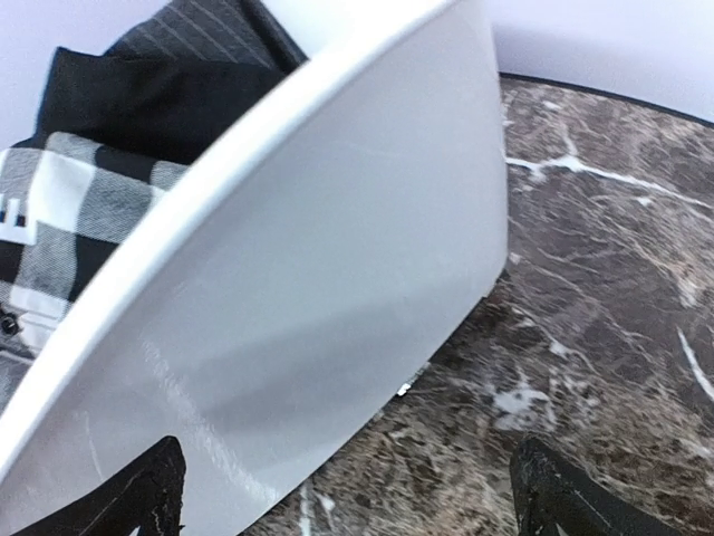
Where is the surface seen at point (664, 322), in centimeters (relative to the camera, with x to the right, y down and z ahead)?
(16.1, 2.7, 14.7)

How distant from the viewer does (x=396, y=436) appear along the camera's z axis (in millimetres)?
185

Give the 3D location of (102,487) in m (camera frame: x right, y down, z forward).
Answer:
(-0.053, 0.047, 0.062)

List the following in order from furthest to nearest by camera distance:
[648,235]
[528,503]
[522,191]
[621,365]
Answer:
[522,191]
[648,235]
[621,365]
[528,503]

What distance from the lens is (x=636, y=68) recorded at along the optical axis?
0.716 feet

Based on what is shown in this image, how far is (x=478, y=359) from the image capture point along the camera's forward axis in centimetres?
18.8

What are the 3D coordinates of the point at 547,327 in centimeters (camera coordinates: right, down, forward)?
(10.4, 3.0, 17.8)

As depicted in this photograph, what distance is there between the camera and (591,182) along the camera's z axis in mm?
206

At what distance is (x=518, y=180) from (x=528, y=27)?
0.161m

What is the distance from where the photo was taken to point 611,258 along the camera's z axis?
17.8 cm

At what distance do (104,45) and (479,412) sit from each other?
0.493 m

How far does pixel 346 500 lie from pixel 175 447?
0.122m

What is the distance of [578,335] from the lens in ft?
0.550

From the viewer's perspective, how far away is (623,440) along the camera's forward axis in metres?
0.131

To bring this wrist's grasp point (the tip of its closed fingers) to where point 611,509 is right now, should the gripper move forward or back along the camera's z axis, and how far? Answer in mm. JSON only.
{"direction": "back", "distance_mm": 41}

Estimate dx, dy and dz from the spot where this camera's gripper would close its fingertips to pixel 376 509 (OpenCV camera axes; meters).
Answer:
(0.015, 0.070, 0.074)

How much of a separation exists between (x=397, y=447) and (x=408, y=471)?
15mm

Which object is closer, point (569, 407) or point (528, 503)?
point (528, 503)

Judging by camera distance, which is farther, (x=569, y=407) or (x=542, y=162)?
(x=542, y=162)

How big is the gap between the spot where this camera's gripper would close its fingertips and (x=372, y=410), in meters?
0.097

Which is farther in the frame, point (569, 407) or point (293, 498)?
point (293, 498)

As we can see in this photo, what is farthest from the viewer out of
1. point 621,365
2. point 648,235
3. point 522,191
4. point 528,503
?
point 522,191

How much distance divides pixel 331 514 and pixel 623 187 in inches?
10.15

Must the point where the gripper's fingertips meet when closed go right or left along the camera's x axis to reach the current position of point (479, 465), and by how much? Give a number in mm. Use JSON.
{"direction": "right", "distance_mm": 63}

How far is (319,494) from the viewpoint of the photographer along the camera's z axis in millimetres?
184

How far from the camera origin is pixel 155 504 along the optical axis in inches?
2.96

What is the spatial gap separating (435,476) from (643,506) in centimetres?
10.3
